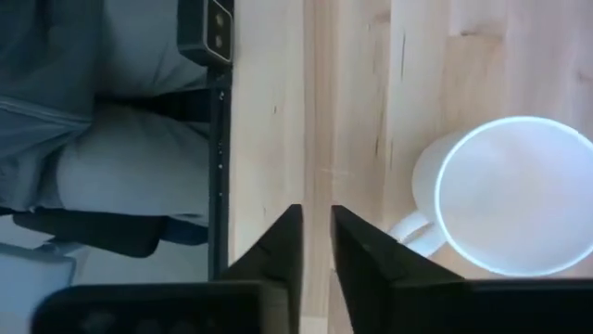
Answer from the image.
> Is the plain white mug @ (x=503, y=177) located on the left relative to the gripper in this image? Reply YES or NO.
NO
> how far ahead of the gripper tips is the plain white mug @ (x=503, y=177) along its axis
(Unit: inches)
4.9 inches
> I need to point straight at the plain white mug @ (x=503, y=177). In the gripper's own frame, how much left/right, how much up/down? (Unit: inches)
6.2 inches to the right / 1.5 inches down
